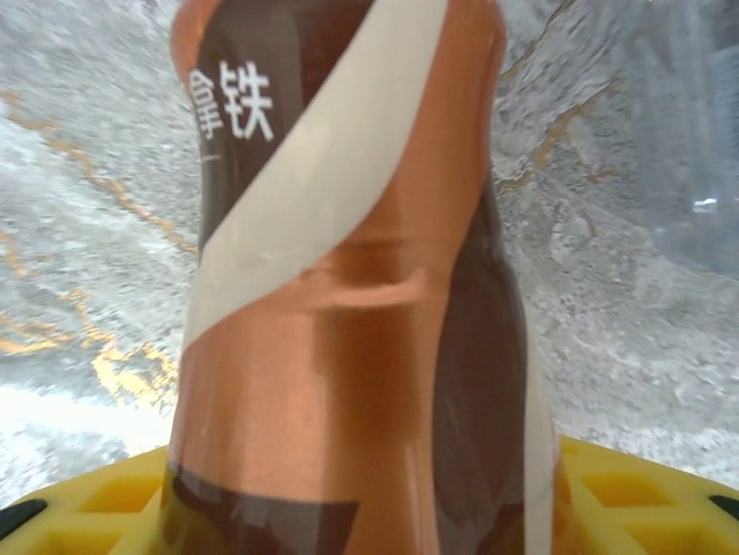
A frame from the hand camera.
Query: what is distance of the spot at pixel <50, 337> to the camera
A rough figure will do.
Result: 11 cm.
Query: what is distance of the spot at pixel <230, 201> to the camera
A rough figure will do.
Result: 6 cm.
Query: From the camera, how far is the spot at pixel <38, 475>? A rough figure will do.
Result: 12 cm.
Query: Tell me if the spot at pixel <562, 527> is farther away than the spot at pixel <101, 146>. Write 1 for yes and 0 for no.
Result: 0
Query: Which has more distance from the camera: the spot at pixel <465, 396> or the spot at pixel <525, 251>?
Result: The spot at pixel <525, 251>.
